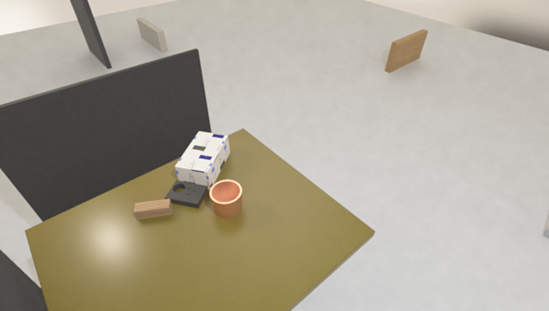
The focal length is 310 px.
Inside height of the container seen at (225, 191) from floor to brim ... 74 millimetres
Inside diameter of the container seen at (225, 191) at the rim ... 87 millimetres
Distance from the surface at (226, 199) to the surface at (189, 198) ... 118 millimetres
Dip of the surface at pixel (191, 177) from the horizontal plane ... 90°
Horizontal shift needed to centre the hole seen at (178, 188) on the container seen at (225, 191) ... 177 millimetres
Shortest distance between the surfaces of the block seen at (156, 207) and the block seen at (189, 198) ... 10 millimetres
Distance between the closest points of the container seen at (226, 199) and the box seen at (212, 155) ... 52 millimetres
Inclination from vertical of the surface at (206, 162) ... 90°
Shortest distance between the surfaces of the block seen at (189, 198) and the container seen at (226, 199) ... 42 millimetres
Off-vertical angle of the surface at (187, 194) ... 90°
